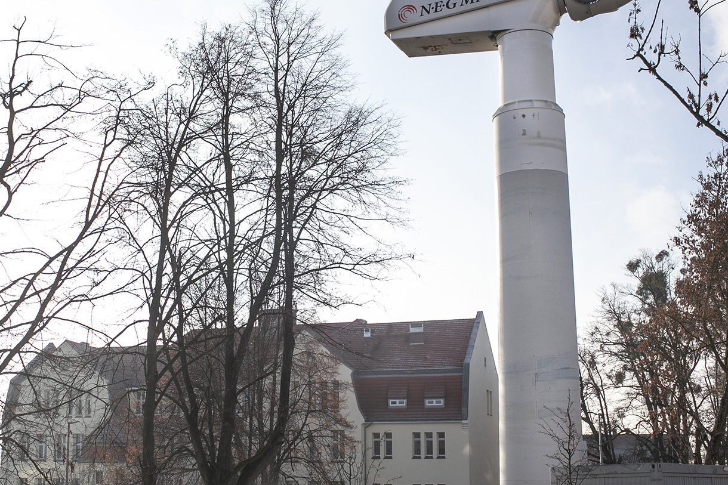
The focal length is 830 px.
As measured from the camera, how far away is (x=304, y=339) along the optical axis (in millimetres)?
43924

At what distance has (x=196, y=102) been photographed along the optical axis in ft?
61.5

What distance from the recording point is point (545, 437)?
865 inches

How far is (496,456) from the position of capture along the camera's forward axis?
52965 mm

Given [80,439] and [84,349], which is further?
[80,439]

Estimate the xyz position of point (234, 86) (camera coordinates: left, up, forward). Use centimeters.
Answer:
(333, 399, 2126)

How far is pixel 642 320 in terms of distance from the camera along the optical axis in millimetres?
43251

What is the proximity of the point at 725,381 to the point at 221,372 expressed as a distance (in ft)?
61.1

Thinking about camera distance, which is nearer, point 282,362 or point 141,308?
point 141,308

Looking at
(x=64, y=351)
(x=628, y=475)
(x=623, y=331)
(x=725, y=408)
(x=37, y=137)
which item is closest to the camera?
(x=37, y=137)

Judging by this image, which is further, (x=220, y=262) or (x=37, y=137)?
(x=220, y=262)

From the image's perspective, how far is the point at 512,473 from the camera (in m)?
22.4

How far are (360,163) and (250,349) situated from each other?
47.7ft

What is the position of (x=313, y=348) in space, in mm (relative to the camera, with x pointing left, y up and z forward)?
(2708, -5623, 44290)

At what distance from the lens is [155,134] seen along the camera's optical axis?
19.4 metres

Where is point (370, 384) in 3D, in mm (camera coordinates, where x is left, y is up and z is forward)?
(-383, -8584, 50451)

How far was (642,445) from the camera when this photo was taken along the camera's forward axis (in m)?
49.4

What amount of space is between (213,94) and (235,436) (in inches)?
538

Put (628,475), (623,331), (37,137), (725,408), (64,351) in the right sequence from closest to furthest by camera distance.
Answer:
(37,137)
(64,351)
(628,475)
(725,408)
(623,331)

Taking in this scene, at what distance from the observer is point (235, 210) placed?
70.5ft

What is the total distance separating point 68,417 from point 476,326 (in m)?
39.5

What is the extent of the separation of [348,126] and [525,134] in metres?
4.88

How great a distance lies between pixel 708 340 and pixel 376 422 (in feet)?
71.7
